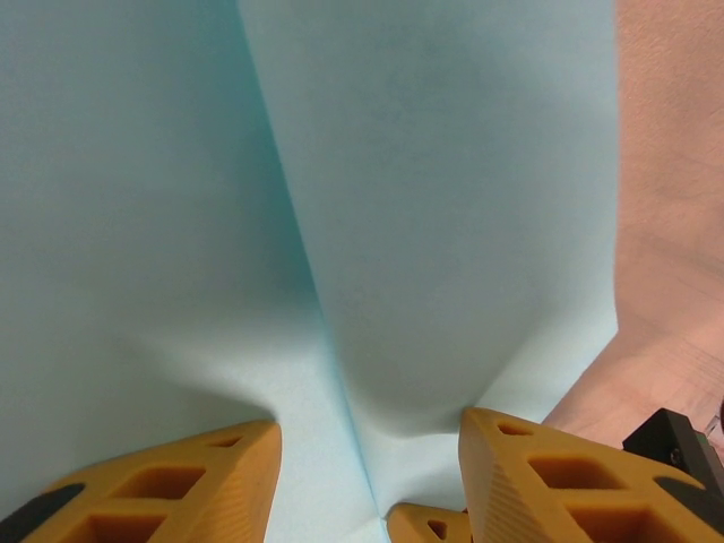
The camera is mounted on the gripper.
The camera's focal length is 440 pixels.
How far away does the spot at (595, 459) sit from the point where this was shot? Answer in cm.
6.8 cm
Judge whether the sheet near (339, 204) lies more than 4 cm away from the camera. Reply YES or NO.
YES
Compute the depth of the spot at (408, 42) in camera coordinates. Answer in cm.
6.6 cm
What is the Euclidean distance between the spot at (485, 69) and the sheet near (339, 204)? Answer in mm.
35 mm
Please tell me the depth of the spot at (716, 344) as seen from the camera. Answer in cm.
31.6 cm
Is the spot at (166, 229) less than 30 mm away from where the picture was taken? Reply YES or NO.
NO
